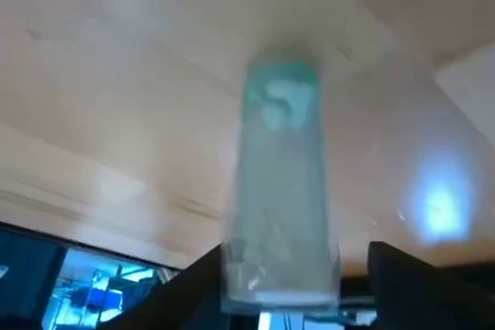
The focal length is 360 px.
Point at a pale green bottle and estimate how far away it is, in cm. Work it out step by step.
Pixel: (280, 177)
Opposite edges: (280, 59), (280, 310)
Size in the image = 310 - 59 = 251 px
Physical size ≈ 6.8 cm
Depth = focal length * physical size / size in the image = 360 * 6.8 / 251 = 9.8 cm
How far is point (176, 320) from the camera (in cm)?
6.2
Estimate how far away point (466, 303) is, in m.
0.068
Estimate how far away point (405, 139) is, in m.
0.125
